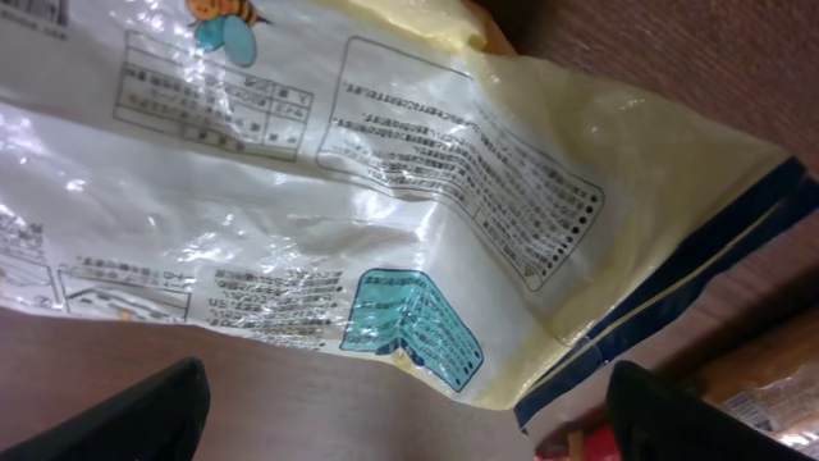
<question>How far is the barcode at (740,405) beyond where the jaws currently end, along the gripper axis? (in centimeters) Round it. Don't use digits.</question>
<answer>Eight centimetres</answer>
<question>Is the barcode at (740,405) located at the right of the gripper, in this picture? True or false?</question>
<answer>True</answer>
